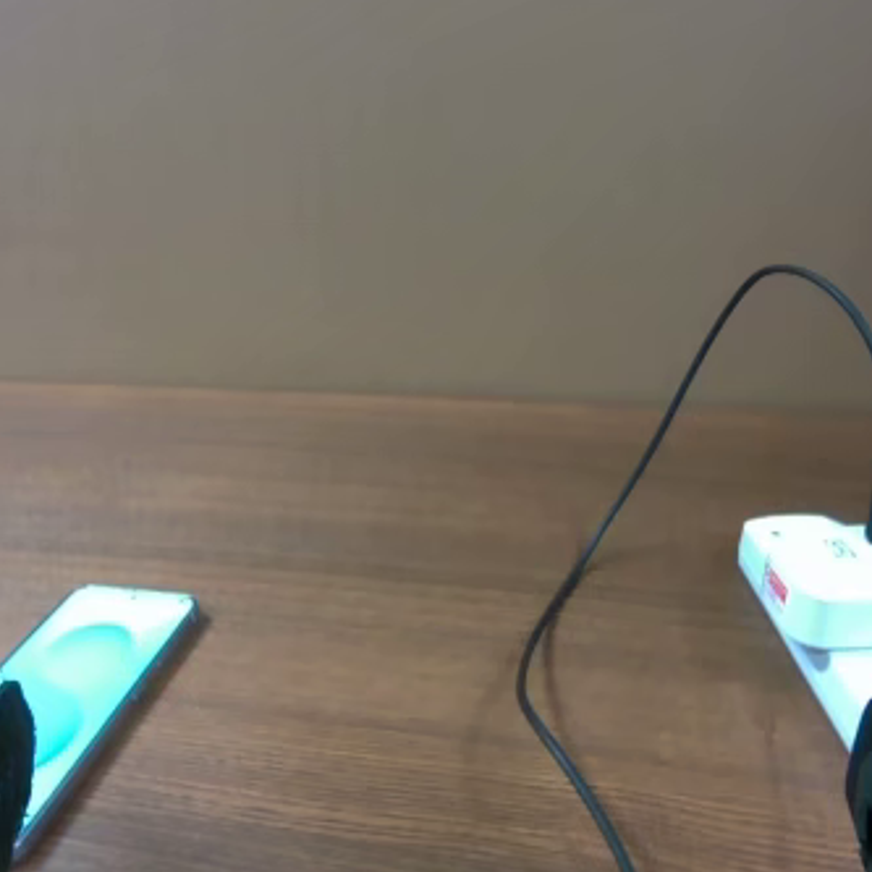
In which lateral direction, left or right, does the phone located at (87, 661) sit relative to the gripper?
Answer: left
14 cm forward along the gripper axis — would that still leave it short of the phone located at (87, 661)?
Answer: yes
